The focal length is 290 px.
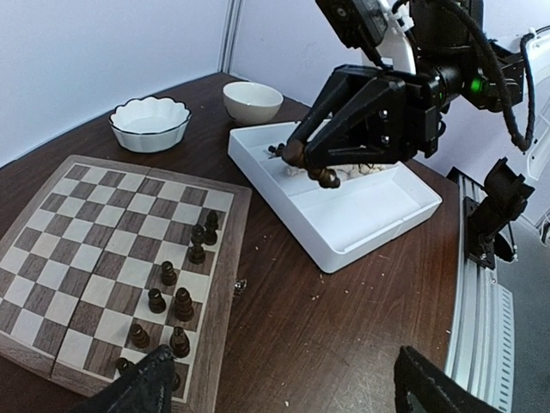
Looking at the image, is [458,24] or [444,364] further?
[444,364]

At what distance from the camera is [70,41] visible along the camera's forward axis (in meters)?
0.355

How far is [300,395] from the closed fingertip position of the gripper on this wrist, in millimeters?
182

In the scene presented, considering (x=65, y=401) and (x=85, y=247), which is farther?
(x=85, y=247)

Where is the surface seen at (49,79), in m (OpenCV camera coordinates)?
(-0.414, -0.240, 0.358)

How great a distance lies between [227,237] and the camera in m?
0.316

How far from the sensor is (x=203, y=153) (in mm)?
454

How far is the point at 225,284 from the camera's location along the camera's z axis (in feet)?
0.899

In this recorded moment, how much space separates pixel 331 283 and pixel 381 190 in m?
0.228

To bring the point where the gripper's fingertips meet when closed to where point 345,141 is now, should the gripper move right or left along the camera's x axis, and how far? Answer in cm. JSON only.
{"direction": "right", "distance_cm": 4.5}

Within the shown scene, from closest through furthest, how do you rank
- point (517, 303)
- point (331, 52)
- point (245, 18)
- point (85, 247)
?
point (85, 247), point (517, 303), point (331, 52), point (245, 18)

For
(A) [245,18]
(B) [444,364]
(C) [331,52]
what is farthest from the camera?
(A) [245,18]

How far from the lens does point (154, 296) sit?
0.220 metres

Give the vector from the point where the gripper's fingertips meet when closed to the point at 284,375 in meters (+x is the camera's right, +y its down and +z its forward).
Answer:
(0.000, 0.098, 0.152)

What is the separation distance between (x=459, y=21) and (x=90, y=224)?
0.421 meters

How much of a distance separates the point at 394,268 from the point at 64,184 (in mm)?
462

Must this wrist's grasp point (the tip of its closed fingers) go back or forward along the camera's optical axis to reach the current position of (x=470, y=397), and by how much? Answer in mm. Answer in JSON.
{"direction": "back", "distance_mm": 38}

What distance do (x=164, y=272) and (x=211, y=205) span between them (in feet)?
0.395

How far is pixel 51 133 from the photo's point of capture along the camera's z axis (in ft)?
1.362

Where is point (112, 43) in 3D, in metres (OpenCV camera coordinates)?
(-0.340, -0.340, 0.437)

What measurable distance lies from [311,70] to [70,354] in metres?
0.756

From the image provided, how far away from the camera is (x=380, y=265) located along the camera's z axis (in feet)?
1.217

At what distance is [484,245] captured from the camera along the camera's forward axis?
0.438 m

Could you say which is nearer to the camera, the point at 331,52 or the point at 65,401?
the point at 65,401

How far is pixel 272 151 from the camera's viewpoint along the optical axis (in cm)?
48.4

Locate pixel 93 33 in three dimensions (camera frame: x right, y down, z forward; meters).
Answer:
(-0.354, -0.339, 0.386)

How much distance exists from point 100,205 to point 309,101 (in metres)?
0.611
